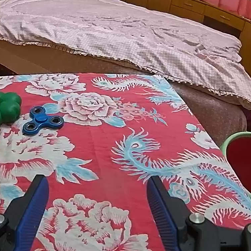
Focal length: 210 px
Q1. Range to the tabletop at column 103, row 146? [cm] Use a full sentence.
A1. The depth of the tabletop at column 103, row 146 is 32.5 centimetres.

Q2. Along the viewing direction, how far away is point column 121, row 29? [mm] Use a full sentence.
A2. Seen from the camera, point column 121, row 29 lies at a depth of 1181 millimetres.

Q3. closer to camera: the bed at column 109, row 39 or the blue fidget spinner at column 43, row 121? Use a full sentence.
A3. Checking the bed at column 109, row 39 against the blue fidget spinner at column 43, row 121, the one with less depth is the blue fidget spinner.

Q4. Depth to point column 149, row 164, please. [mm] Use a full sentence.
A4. From where the picture was taken, point column 149, row 164 is about 313 millimetres away.

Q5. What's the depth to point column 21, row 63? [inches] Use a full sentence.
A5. Point column 21, row 63 lies at roughly 43.5 inches from the camera.

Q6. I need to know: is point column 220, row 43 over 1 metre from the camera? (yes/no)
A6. Yes

